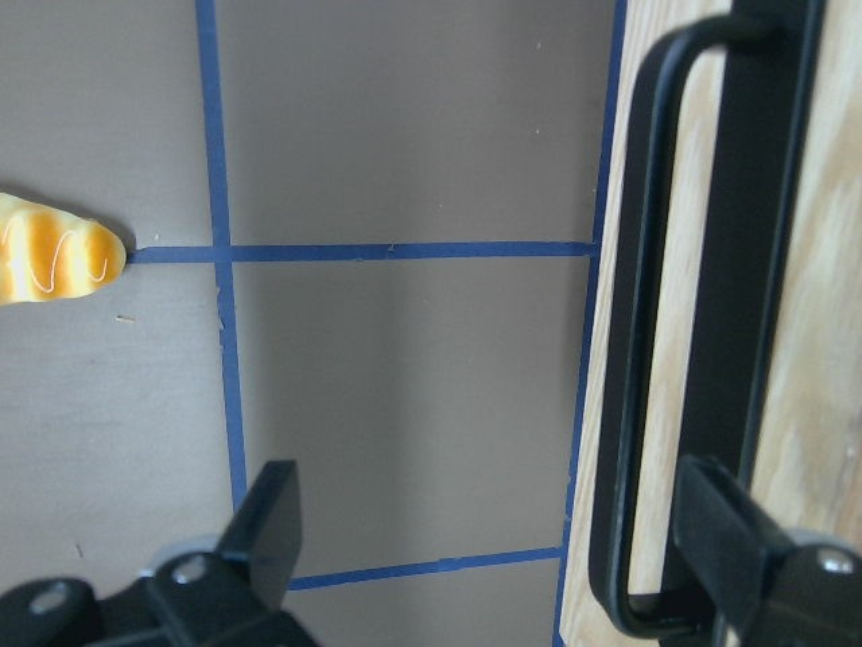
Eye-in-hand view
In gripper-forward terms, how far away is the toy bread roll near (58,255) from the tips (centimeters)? About 17.6 centimeters.
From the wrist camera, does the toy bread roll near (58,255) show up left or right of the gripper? Confirmed: left.
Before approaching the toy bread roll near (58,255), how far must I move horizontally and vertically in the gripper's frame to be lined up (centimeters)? The gripper should go 21.6 centimeters left and 3.7 centimeters up.
